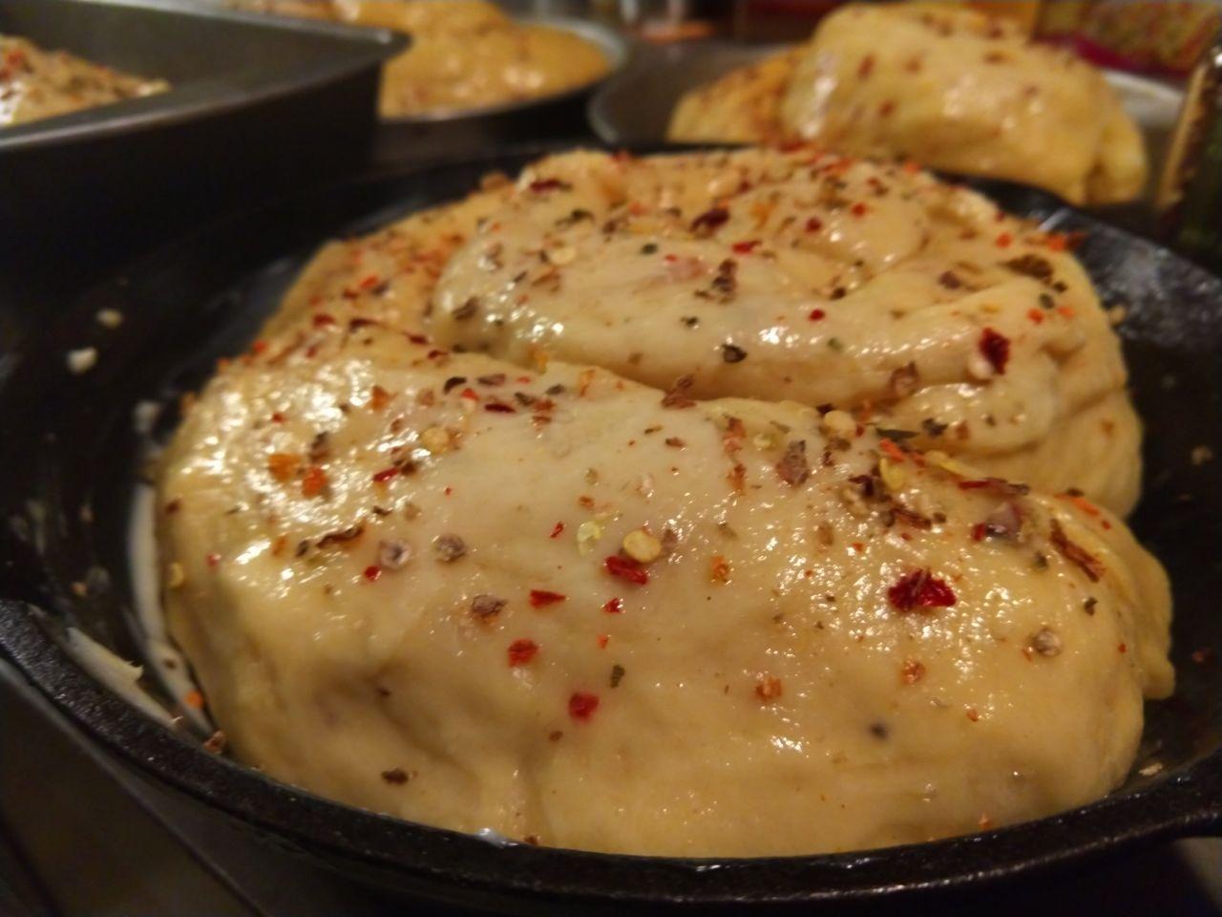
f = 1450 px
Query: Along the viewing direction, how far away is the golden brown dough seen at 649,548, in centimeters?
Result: 24.9
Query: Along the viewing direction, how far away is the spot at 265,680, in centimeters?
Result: 26.1
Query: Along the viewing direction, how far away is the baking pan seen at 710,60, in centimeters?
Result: 53.6
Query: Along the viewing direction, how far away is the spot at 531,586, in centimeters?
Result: 25.2
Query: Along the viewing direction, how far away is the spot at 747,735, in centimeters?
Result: 24.5
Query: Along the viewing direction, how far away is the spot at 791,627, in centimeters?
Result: 24.8
